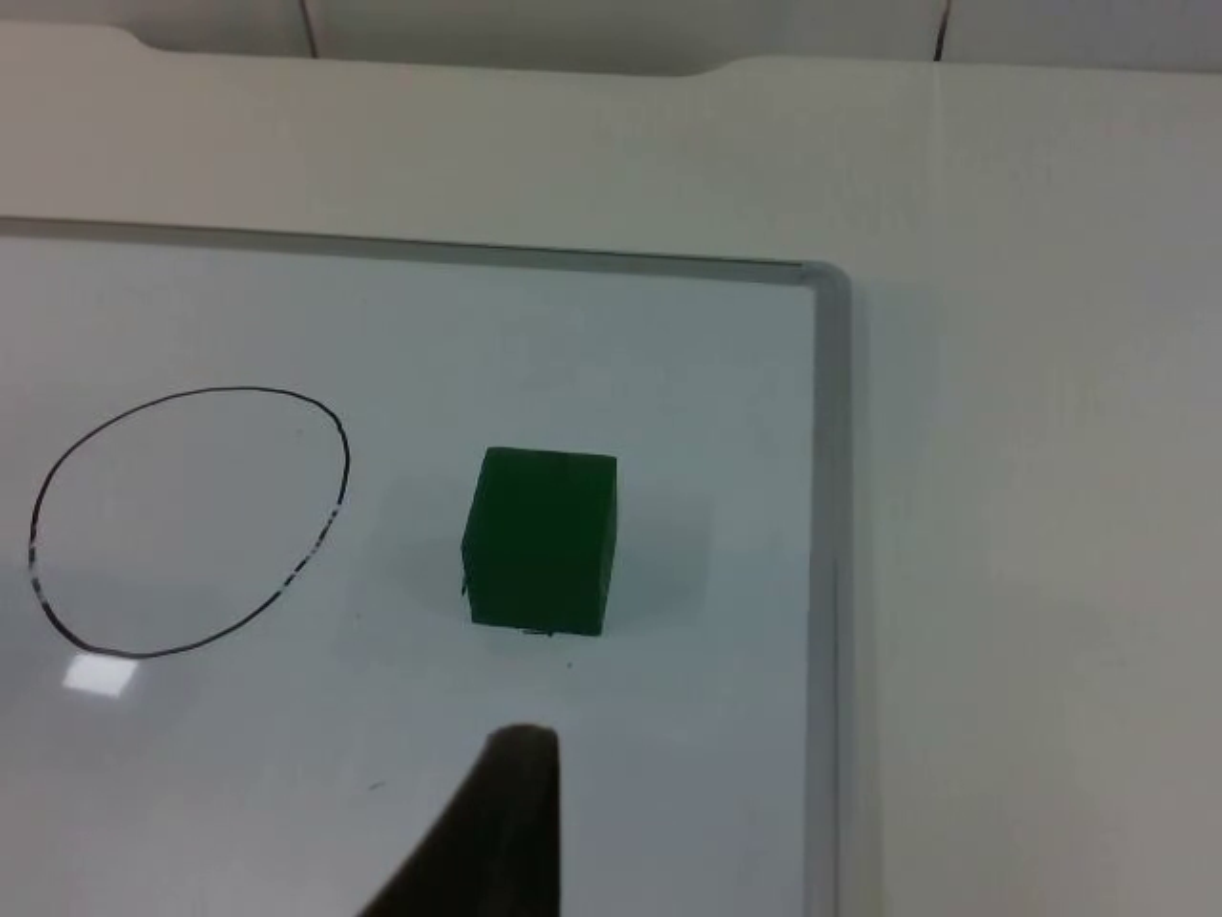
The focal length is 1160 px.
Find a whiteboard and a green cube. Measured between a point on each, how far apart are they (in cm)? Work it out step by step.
Whiteboard: pixel (260, 772), depth ≈ 39.6 cm
Green cube: pixel (541, 524), depth ≈ 39.9 cm
Offset in the image plane ≈ 12.6 cm
Depth offset = 39.9 - 39.6 = 0.3 cm
Straight-line distance = sqrt(offset in the image plane^2 + depth offset^2) = sqrt(12.6^2 + 0.3^2) = 12.6 cm
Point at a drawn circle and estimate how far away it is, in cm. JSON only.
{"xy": [298, 400], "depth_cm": 51.9}
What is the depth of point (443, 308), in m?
0.56
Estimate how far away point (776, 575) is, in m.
0.44
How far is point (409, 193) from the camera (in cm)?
62.5
